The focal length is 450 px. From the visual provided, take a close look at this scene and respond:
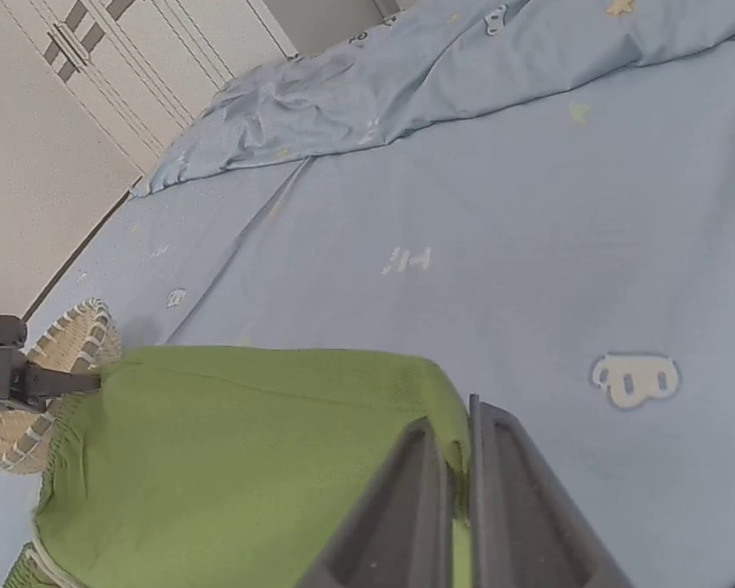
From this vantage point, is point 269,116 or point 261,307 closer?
point 261,307

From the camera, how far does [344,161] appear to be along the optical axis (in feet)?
2.06

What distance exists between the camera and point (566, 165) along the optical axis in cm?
36.6

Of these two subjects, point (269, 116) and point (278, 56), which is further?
point (278, 56)

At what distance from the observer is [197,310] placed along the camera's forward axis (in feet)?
1.92

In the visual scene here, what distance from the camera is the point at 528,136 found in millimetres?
423

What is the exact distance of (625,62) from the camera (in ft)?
1.26

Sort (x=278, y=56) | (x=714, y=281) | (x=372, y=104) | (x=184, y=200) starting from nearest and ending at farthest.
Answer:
(x=714, y=281) < (x=372, y=104) < (x=184, y=200) < (x=278, y=56)

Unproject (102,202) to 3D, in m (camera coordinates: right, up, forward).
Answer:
(-1.539, 0.452, 2.424)

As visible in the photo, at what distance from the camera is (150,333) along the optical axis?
62.7 cm

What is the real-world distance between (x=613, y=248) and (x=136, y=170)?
2655mm

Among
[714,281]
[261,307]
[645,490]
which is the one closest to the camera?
[645,490]

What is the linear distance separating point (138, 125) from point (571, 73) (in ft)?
6.94

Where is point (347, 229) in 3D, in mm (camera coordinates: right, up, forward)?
(-23, 71, 505)

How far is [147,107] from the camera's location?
1.81 meters

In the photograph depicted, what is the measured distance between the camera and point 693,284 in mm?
238

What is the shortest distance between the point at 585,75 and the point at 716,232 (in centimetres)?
26.3

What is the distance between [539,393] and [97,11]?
6.541ft

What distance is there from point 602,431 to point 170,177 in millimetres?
1122

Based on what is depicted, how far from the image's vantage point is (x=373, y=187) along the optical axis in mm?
533

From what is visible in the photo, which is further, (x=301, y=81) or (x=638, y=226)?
(x=301, y=81)

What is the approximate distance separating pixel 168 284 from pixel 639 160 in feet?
2.19

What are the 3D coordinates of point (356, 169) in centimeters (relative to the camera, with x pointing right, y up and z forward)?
(-1.7, 16.2, 58.5)
